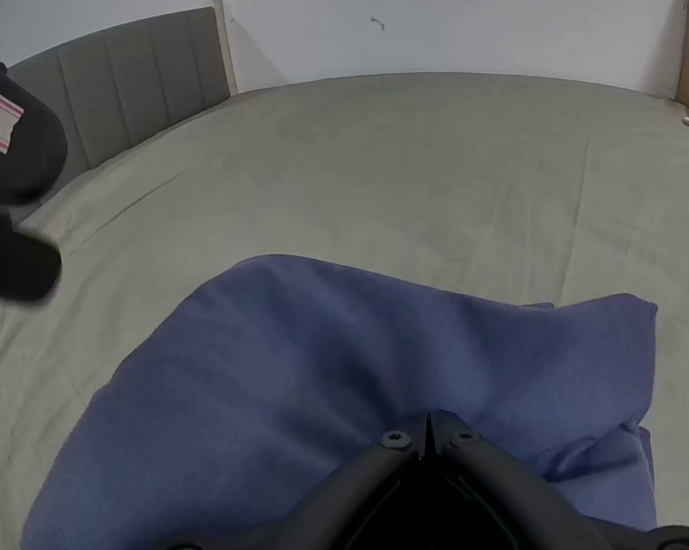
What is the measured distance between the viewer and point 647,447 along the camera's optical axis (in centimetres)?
8.6

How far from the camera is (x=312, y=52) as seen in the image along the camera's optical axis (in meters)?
1.01

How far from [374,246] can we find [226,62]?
1251mm

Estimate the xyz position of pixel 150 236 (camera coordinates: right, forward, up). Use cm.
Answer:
(-19.4, 31.4, 3.6)

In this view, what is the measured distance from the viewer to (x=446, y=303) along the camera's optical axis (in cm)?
12.6

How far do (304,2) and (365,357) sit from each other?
1.21 metres

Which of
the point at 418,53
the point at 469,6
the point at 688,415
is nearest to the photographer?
the point at 688,415

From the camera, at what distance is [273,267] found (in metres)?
0.16

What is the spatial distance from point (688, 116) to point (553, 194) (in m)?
0.66

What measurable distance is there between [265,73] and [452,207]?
117.0cm

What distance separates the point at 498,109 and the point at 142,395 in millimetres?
562

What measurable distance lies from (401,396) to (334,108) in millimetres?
590

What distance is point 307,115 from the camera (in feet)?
1.89

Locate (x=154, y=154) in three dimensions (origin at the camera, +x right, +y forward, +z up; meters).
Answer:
(-0.389, 0.610, 0.226)

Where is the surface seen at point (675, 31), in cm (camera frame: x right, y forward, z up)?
(85.8, 47.5, 70.5)

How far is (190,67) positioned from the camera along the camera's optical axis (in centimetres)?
96.0

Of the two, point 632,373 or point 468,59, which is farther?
point 468,59

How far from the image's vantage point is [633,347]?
93 millimetres

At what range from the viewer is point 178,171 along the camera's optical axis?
46.7 centimetres

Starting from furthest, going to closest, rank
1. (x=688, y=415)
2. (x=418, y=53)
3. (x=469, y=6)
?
(x=418, y=53), (x=469, y=6), (x=688, y=415)

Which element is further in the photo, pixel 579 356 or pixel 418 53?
pixel 418 53

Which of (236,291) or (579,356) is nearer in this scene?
(579,356)

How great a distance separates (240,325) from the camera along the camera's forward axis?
0.15m
